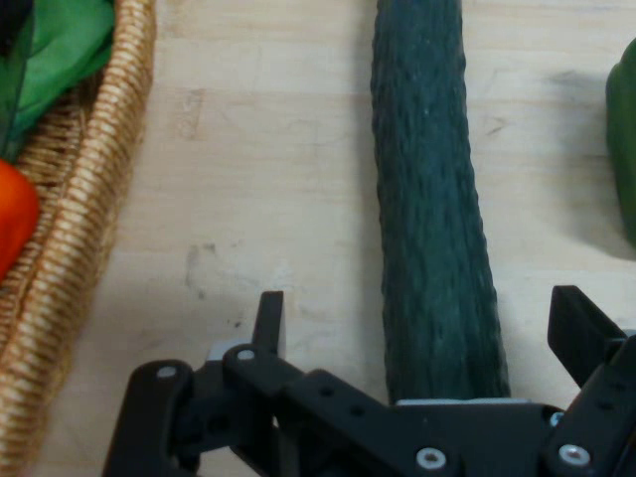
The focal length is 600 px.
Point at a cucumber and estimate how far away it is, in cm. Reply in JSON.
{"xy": [432, 209], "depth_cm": 20.9}
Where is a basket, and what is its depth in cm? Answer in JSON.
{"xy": [84, 220], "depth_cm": 16.2}
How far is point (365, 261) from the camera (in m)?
0.238
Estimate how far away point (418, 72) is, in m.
0.226
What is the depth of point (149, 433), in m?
0.107
